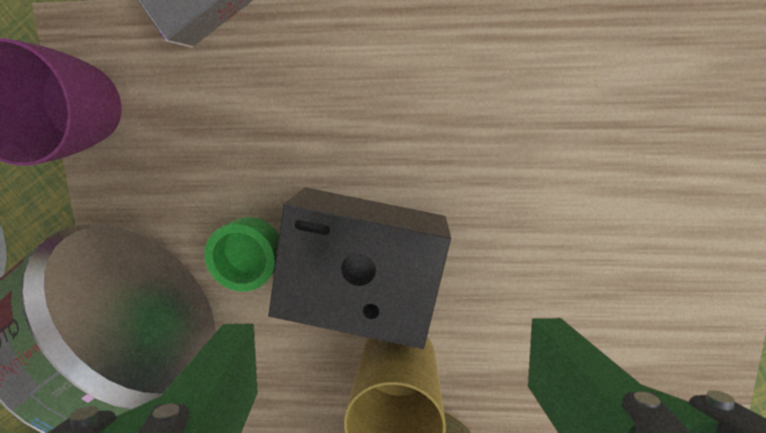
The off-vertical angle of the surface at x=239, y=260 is 90 deg.
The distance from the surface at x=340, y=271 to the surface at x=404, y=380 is 5 cm.
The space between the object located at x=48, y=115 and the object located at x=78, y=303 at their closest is 3 cm.
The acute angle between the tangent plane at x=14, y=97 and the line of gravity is 10 deg.
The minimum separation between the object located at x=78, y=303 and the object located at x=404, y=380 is 6 cm.
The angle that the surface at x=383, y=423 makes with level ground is 88 deg.
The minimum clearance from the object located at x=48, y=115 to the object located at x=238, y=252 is 6 cm.
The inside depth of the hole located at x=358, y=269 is 1 cm.
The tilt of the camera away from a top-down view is 15 deg.
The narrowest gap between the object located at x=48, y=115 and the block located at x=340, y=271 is 9 cm.
